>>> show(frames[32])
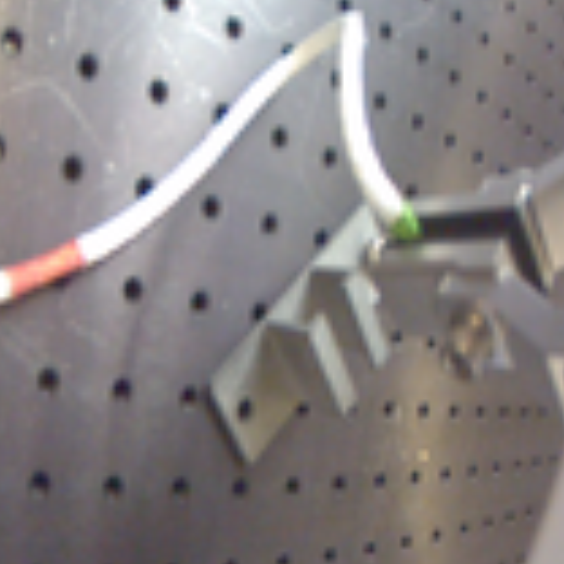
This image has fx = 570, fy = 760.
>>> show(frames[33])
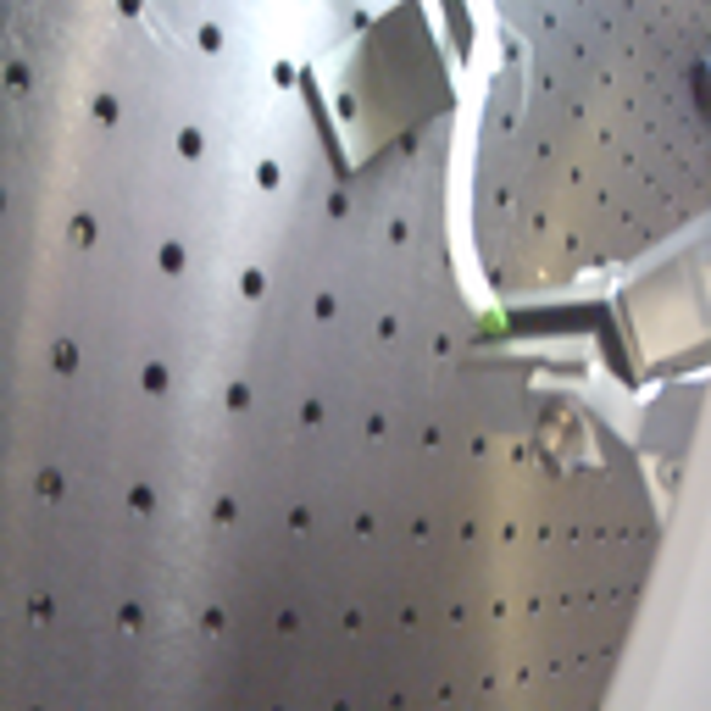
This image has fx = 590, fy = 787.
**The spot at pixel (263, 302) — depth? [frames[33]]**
roughly 6.6 inches

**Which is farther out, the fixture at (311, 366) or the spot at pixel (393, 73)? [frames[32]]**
the spot at pixel (393, 73)

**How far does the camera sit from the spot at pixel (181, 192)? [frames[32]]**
roughly 7.3 inches

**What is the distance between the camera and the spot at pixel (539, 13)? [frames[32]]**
roughly 12.6 inches

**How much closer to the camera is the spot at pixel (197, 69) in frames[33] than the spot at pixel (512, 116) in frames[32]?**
5.9 inches

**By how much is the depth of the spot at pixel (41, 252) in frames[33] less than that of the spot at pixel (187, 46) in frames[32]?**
2.2 inches

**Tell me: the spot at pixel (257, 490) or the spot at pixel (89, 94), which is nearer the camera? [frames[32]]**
the spot at pixel (89, 94)

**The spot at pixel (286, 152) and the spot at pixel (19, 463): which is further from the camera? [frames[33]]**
the spot at pixel (286, 152)

